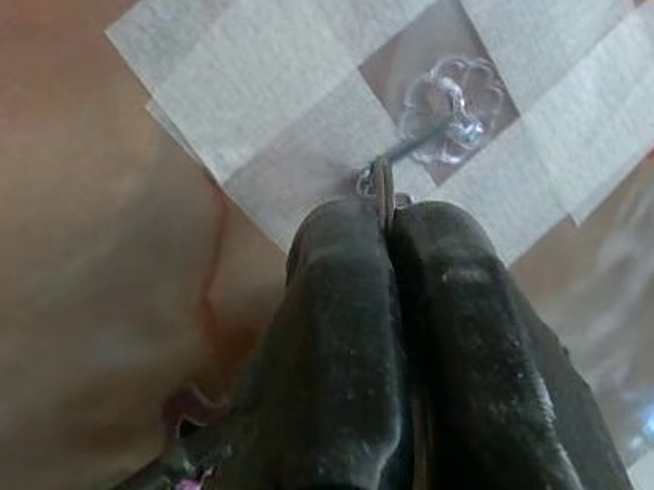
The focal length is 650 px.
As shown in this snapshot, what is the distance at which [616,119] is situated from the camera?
0.150 m

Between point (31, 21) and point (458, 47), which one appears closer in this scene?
point (31, 21)

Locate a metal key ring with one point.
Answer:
[380, 180]

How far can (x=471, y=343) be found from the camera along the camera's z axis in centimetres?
6.3

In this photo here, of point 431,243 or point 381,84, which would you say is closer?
point 431,243

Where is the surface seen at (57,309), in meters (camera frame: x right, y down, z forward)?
(-0.049, 0.012, 0.119)

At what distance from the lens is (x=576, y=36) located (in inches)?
5.32

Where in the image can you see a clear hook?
(450,113)

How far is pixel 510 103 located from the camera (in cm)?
13.5

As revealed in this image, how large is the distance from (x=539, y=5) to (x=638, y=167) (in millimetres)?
56

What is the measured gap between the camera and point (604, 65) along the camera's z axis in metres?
0.144

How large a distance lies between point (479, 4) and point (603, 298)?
0.315ft

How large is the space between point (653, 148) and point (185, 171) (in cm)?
11.6

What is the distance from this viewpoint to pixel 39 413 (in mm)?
127

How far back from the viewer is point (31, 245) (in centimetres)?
11.2

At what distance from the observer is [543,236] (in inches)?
6.23

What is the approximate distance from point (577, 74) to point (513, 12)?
0.025m

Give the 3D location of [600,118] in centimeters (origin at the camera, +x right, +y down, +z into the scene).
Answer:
(6.3, -2.9, 14.7)

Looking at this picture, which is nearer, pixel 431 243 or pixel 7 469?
pixel 431 243
